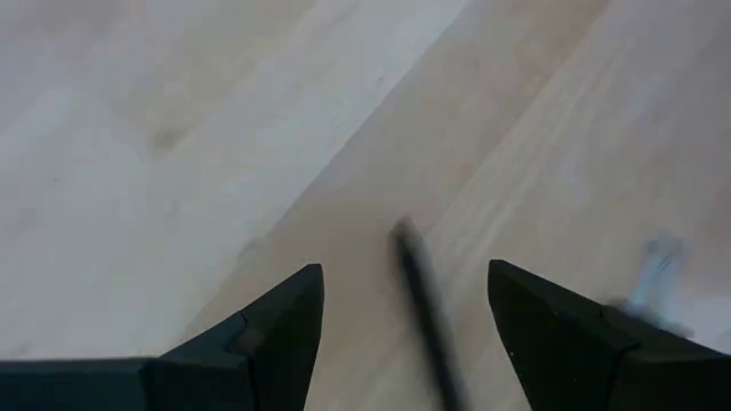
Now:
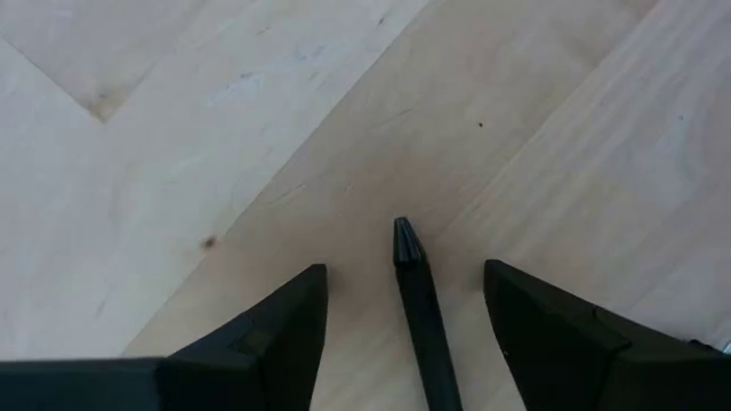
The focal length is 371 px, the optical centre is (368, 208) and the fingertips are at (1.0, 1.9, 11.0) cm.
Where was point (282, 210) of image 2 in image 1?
[307, 218]
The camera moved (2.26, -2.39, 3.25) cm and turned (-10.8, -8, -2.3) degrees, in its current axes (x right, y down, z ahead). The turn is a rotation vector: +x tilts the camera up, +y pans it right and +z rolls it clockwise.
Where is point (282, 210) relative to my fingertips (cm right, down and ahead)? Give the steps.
Same point in image 1: (307, 218)
Lens distortion: small
Without the rotation = (307, 218) rotated by (10.8, 8, 2.3) degrees = (360, 146)
Shift in x = 360 - 282 = 78 px
Pixels from centre = 360 - 368 = -8 px
Depth = (focal length * move right - pixels from centre * move ahead) / shift = (371 * 2.26 - (-8) * 3.25) / 78 = (838.46 - (-26)) / 78 = 864.46 / 78 = 11.1 cm
Right of the camera = (x - centre x) * depth / focal length = (282 - 368) * 11.1 / 371 = -2.6 cm
Down from the camera = (y - centre y) * depth / focal length = (210 - 208) * 11.1 / 371 = 0.1 cm
Offset = (right, down, depth) - fingertips = (-2.6, 0.1, 11.1) - (1.0, 1.9, 11.0) = (-3.6, -1.8, 0.1) cm
Would the fingertips close on that exact spot? maybe
